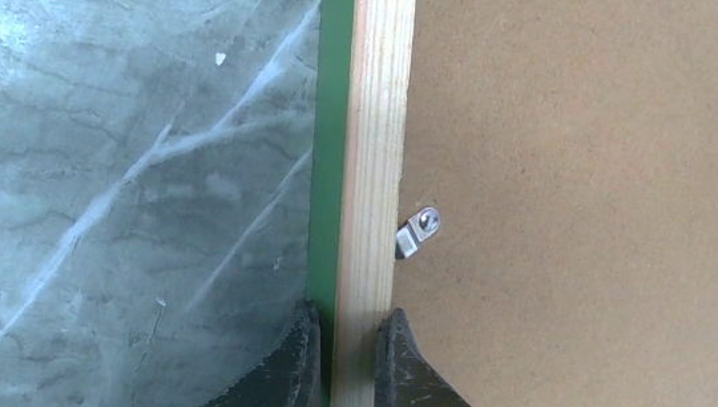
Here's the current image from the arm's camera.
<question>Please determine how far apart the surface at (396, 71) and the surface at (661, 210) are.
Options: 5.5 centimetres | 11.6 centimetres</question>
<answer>11.6 centimetres</answer>
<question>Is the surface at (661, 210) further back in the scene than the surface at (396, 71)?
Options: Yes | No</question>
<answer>Yes</answer>
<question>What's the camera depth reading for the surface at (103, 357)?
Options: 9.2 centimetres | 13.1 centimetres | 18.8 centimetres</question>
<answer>13.1 centimetres</answer>
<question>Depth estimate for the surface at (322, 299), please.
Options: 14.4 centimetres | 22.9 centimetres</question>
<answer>14.4 centimetres</answer>
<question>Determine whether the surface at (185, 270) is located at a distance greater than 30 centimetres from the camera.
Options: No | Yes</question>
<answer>No</answer>
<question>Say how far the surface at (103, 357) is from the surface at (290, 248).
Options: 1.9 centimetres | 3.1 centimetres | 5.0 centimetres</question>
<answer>5.0 centimetres</answer>
